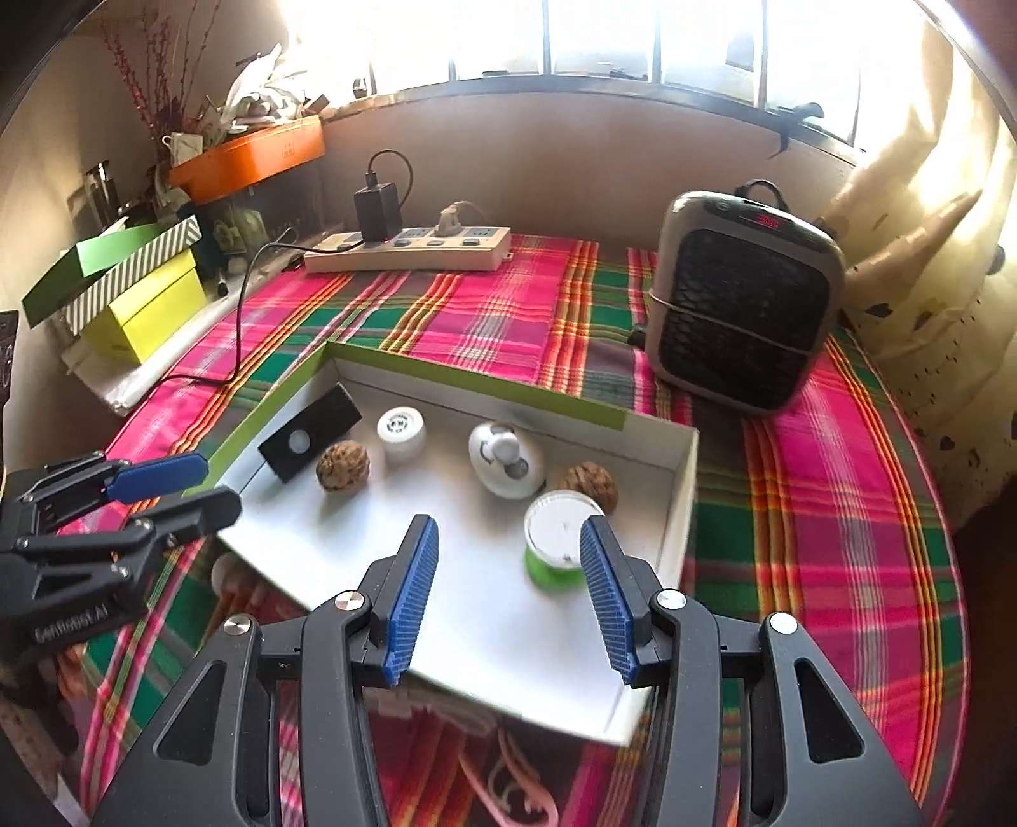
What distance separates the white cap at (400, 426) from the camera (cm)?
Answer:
21.0 centimetres
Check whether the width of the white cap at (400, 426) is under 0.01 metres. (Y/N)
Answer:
N
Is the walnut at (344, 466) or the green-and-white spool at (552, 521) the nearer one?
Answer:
the green-and-white spool
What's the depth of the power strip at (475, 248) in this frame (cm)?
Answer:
37.0 centimetres
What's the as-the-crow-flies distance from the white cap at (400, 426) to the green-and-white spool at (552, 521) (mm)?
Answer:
102 millimetres
